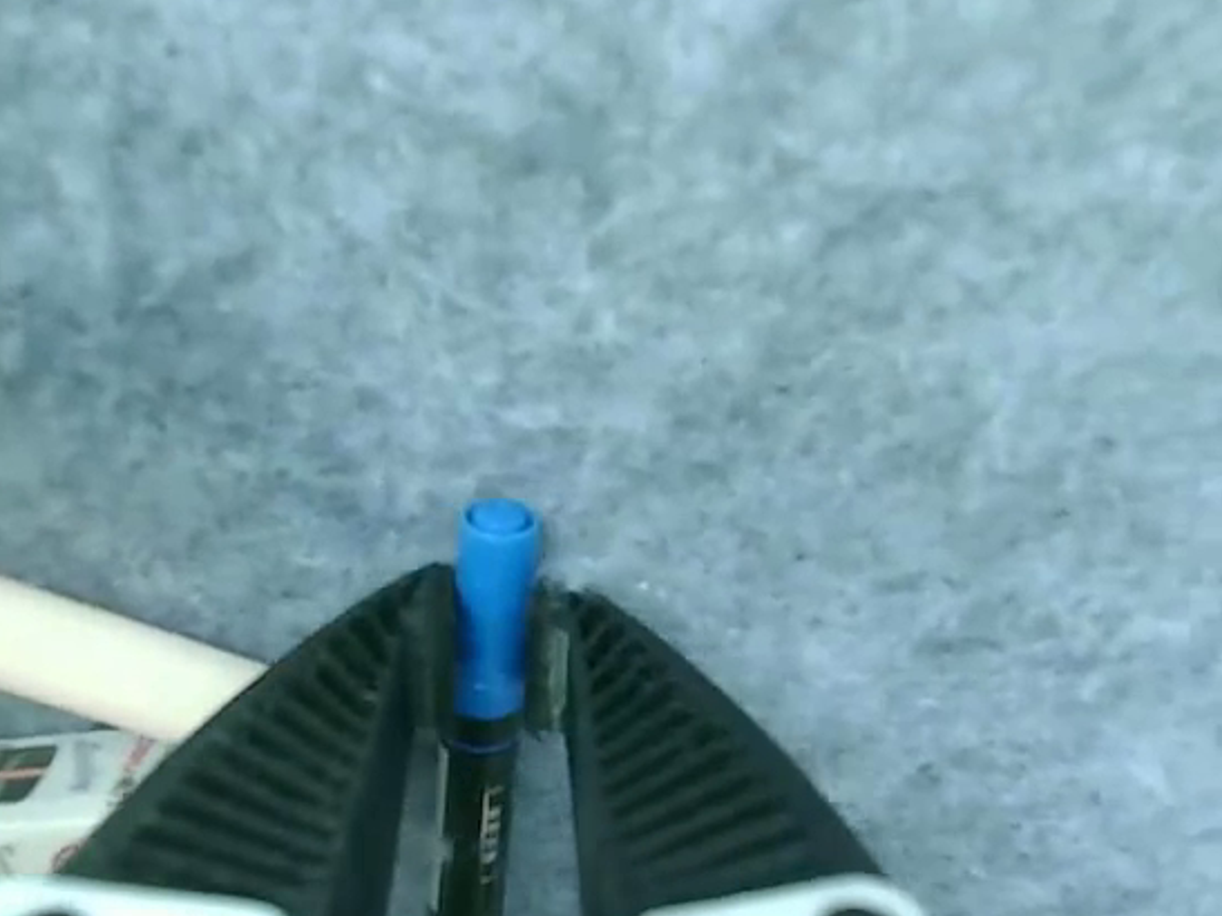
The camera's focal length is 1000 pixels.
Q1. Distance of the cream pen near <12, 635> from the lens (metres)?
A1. around 0.116 m

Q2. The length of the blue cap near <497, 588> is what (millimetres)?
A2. around 26 mm

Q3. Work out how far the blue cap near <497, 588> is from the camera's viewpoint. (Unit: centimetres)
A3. around 11.3 cm

